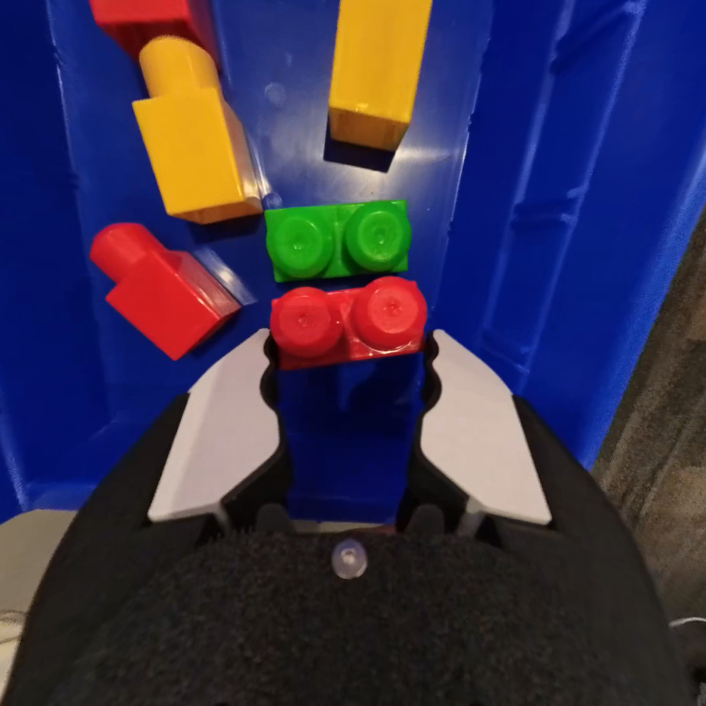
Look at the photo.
What's the camera's distance to the red two-stud block at column 347, row 324? Give it in millimetres.
118
At what distance from the camera does the blue bin at column 535, row 191 appear? Give it in millimetres.
100
Straight-line distance, the red two-stud block at column 347, row 324 to the surface at column 319, row 385? Give it in millimetres.
70
Estimate the true distance between the surface at column 10, row 2 and the blue bin at column 535, row 191. Give it in millimetres.
200
